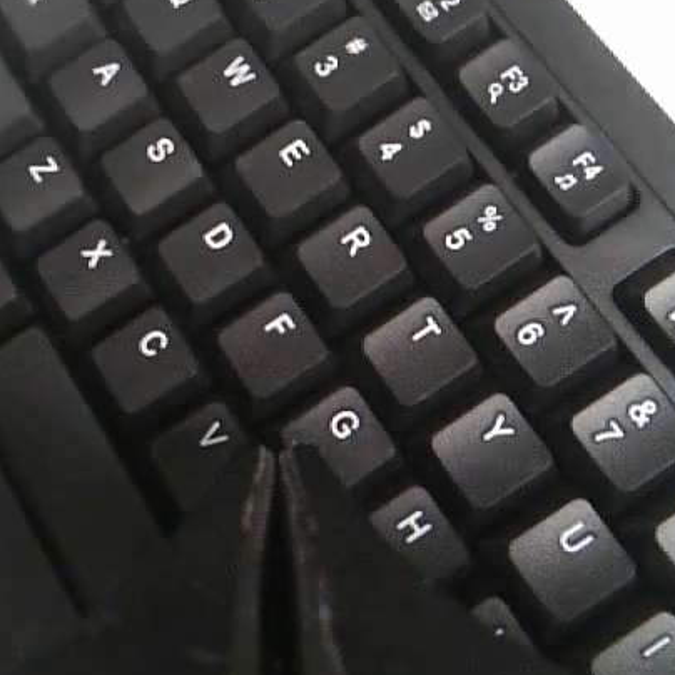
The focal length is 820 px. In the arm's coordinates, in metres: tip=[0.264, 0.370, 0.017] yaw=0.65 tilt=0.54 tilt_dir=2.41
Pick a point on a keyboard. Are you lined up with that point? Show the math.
Keyboard: at (129, 213)
Going straight down, the gripper lands at: (279, 542)
Gap right in the picture ≈ -0.027 m
Gap up in the picture ≈ 0.055 m
Picture right, in the arm's axes = (cos(yaw), sin(yaw)) = (cos(0.65), sin(0.65)) = (0.796, 0.605)
Picture up, in the arm's axes = (-sin(yaw), cos(yaw)) = (-0.605, 0.796)
Move = gap right × picture right + gap up × picture up = -0.027 × (0.796, 0.605) + 0.055 × (-0.605, 0.796) = (-0.055, 0.027) m
New position = tip + move = (0.264, 0.370) + (-0.055, 0.027) = (0.209, 0.397) m
Length of the move = √((-0.055)² + 0.027²) = 0.061 m
Lined up (within 0.02 m)? 0.061 ≥ 0.02, so no
